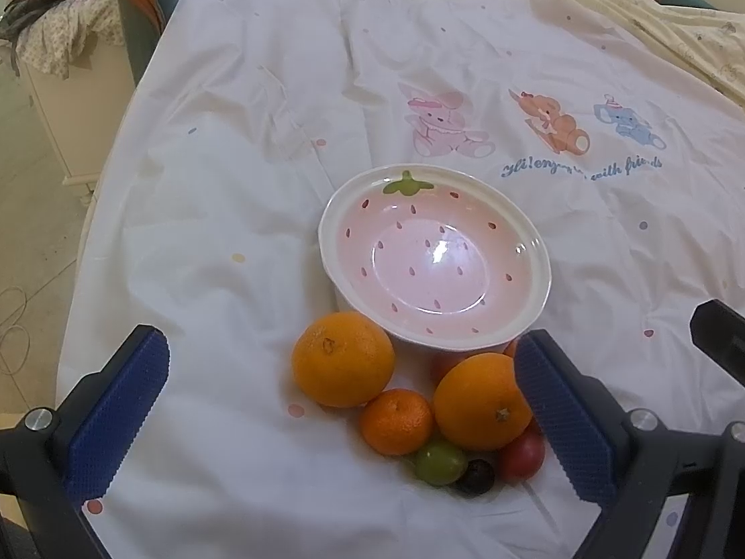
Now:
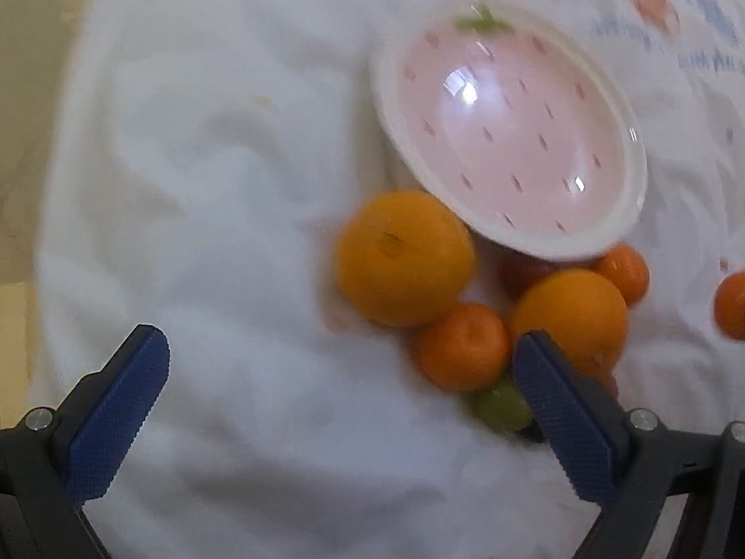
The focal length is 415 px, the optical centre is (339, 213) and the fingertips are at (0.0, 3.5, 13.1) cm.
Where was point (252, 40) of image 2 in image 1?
[229, 213]
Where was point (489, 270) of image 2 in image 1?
[420, 371]
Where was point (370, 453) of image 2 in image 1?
[328, 502]
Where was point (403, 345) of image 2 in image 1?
[350, 425]
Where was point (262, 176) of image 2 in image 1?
[239, 311]
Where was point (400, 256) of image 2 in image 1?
[335, 353]
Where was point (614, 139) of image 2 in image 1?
[522, 257]
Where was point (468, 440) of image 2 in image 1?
[412, 494]
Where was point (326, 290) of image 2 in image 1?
[288, 388]
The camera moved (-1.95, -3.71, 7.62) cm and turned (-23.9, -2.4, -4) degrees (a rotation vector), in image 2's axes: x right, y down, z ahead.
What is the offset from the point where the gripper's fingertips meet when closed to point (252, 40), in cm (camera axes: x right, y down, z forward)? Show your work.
In image 1: (229, 213)
Lens distortion: too large to triangulate
Estimated depth ≈ 23.9 cm
Right of the camera ≈ -5.5 cm
Down from the camera ≈ -10.8 cm
Offset = (right, down, depth) − fingertips = (-5.5, -10.8, 23.9) − (0.0, 3.5, 13.1) = (-5.5, -14.3, 10.8) cm
Is that point where the fingertips would close? no
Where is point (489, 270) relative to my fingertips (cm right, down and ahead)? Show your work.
In image 1: (420, 371)
Lens distortion: too large to triangulate
Estimated depth ≈ 21.3 cm
Right of the camera ≈ 8.1 cm
Down from the camera ≈ 3.1 cm
Offset = (right, down, depth) − fingertips = (8.1, 3.1, 21.3) − (0.0, 3.5, 13.1) = (8.1, -0.4, 8.2) cm
Is that point where the fingertips would close? no
